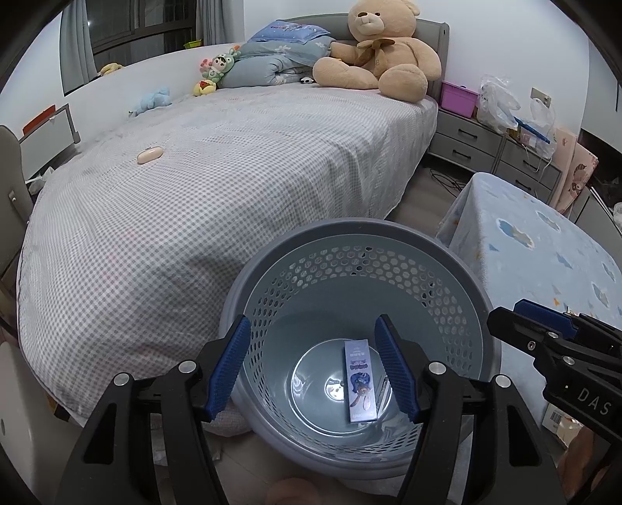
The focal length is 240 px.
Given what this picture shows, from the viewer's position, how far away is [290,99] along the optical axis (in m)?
0.612

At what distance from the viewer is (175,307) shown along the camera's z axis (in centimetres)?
20.7

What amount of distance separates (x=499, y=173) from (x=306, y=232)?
157.4 cm

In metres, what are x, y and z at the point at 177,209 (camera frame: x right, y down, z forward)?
(-0.142, -0.058, 0.218)

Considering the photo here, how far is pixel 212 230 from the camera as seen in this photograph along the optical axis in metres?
0.224

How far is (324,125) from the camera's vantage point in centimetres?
40.5

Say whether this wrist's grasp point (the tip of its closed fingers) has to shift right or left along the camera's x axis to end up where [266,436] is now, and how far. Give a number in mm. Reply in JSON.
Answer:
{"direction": "left", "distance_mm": 31}

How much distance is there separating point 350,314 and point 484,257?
0.224 m

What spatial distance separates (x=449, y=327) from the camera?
9.88 inches

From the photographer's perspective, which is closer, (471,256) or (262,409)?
(262,409)

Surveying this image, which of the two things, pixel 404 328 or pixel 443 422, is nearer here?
pixel 443 422

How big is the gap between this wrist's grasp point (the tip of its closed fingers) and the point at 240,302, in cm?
10.1

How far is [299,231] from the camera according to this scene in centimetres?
26.2

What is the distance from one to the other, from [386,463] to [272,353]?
20.0 centimetres

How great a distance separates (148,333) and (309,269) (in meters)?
0.203

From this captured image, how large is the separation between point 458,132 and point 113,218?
1.645 metres

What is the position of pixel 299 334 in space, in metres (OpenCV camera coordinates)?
(-0.020, 0.105, 0.354)

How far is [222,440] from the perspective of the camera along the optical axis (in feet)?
1.456

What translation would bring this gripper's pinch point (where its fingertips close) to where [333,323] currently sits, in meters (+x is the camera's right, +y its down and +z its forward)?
(0.035, 0.061, 0.254)

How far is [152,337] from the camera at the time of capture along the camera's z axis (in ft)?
0.611

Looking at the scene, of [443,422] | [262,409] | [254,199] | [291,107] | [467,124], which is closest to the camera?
[443,422]

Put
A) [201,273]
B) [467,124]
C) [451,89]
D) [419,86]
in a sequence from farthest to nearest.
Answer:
1. [467,124]
2. [451,89]
3. [419,86]
4. [201,273]

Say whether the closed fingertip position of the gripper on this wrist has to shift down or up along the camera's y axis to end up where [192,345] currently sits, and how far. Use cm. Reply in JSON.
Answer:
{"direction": "down", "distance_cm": 5.6}

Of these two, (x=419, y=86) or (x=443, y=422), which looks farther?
(x=419, y=86)

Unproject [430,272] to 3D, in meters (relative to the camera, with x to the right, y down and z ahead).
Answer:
(0.145, 0.009, 0.267)

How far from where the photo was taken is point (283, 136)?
344 mm

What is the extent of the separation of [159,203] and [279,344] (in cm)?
23.3
